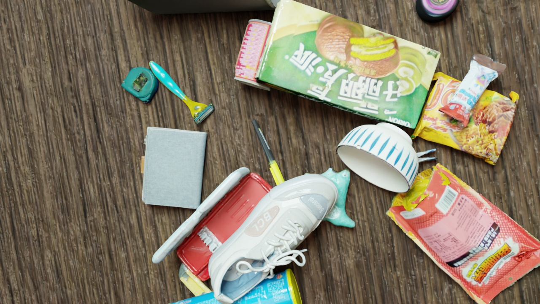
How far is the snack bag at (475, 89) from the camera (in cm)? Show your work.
Opposite edges: (491, 58), (451, 117)
Real span across the line of sight ~ 9.7 cm
Apparent span = sqrt((491 - 451)**2 + (117 - 58)**2) = 71 px
Focal length ~ 390 px
Distance from the camera = focal length * real span / apparent span = 390 * 9.7 / 71 = 53.3 cm
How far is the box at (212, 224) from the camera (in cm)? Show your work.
Opposite edges: (246, 167), (157, 263)
Real span across the line of sight ~ 20.6 cm
Apparent span = sqrt((246 - 157)**2 + (263 - 167)**2) = 131 px
Distance from the camera = focal length * real span / apparent span = 390 * 20.6 / 131 = 61.3 cm
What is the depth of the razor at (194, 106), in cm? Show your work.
Opposite edges: (150, 61), (202, 121)
Real span across the line of sight ~ 13.3 cm
Apparent span = sqrt((202 - 150)**2 + (121 - 61)**2) = 79 px
Distance from the camera = focal length * real span / apparent span = 390 * 13.3 / 79 = 65.7 cm
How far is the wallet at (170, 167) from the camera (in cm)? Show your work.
Opposite edges: (176, 129), (169, 206)
Real span across the line of sight ~ 13.2 cm
Apparent span = sqrt((176 - 169)**2 + (206 - 129)**2) = 77 px
Distance from the camera = focal length * real span / apparent span = 390 * 13.2 / 77 = 66.9 cm
